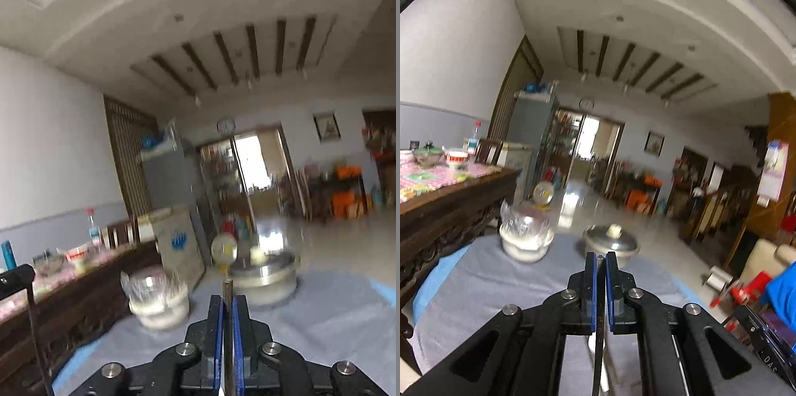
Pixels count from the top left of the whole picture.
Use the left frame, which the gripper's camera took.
From the viewpoint of this photo, pixel (170, 210) is 2.40 m away.
From the lens, pixel (335, 136) is about 4.19 m away.
From the viewpoint of this photo, pixel (70, 67) is 2.08 m away.
